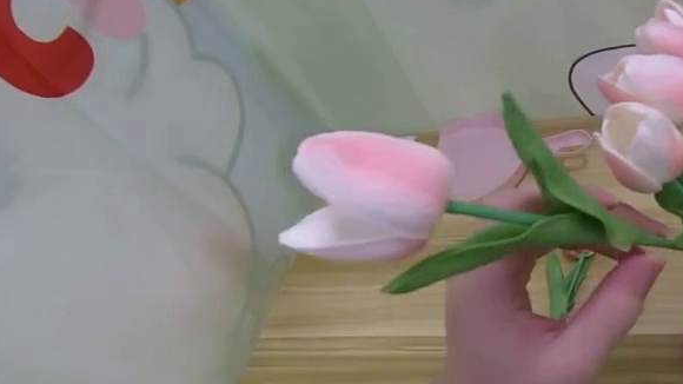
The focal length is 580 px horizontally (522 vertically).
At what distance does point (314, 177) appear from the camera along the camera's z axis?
0.166 metres

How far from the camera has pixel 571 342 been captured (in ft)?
0.710

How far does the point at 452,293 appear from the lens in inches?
9.27

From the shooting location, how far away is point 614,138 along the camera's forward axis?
21.3 cm

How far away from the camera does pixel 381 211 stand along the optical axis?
6.31 inches

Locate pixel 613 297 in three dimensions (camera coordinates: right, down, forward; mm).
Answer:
(105, 47, 209)

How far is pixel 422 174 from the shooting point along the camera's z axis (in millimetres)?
161

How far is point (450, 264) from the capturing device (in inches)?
6.93

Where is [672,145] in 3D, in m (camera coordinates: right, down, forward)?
(0.125, -0.021, 0.199)

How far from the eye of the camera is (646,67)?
0.212m

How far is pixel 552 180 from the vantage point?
0.187 metres

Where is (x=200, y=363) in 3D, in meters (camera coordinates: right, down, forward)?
(-0.116, 0.166, 0.558)
